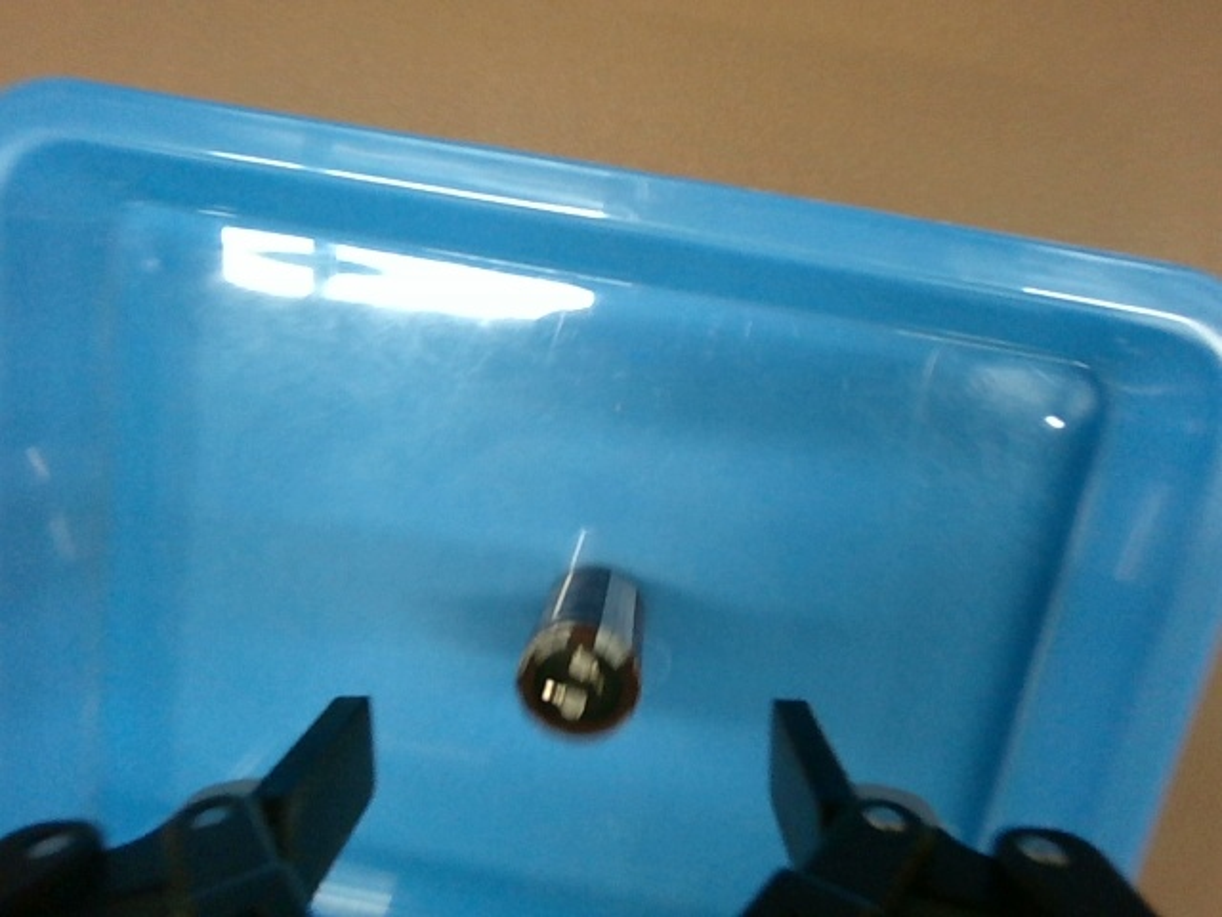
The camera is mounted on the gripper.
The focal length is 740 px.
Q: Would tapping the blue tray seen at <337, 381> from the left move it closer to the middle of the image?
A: yes
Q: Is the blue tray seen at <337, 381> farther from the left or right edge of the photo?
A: right
